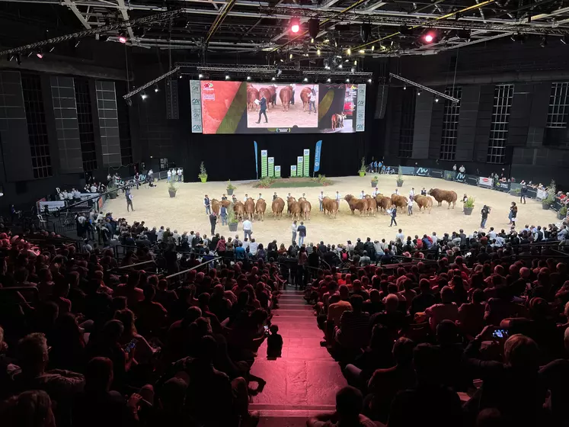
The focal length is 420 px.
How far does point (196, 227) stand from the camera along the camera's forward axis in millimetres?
21594

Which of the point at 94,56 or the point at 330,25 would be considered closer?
the point at 330,25

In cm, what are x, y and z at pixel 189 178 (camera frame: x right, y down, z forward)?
(-826, -307, 3659)

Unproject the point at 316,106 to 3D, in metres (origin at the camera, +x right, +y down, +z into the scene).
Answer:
(2.73, -9.12, 35.94)

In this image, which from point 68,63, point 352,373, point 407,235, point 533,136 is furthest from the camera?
point 533,136

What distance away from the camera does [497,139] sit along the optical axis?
35.8 metres

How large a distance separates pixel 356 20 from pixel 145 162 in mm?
24402

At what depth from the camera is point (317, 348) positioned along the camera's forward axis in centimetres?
637

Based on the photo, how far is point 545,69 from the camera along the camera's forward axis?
31.3 meters

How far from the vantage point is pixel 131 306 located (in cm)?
568

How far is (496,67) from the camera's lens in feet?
112

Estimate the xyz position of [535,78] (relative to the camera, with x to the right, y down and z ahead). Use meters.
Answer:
(19.09, -10.21, 32.03)

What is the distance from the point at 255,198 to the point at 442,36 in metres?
16.0

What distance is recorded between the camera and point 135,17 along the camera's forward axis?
2375cm

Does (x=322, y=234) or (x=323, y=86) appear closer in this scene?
(x=322, y=234)

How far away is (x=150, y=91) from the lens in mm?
36594

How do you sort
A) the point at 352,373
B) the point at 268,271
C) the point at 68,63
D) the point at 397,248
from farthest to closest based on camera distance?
the point at 68,63, the point at 397,248, the point at 268,271, the point at 352,373

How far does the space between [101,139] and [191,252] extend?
2196 cm

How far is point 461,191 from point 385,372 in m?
31.6

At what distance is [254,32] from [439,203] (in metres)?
17.0

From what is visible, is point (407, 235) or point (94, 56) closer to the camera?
point (407, 235)

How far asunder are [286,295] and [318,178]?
2400cm

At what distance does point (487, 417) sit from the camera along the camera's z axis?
2.63 meters
